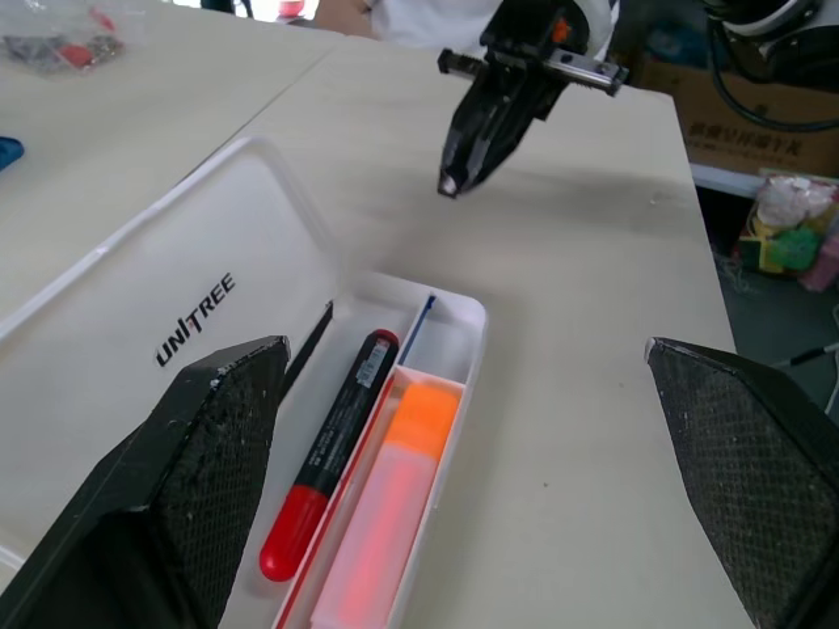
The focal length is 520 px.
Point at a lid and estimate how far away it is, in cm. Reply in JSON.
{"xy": [426, 412], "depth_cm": 24.0}
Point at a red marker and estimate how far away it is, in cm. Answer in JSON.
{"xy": [319, 477], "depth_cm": 21.1}
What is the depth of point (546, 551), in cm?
21.6
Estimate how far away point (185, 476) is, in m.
0.062
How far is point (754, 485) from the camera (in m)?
0.070
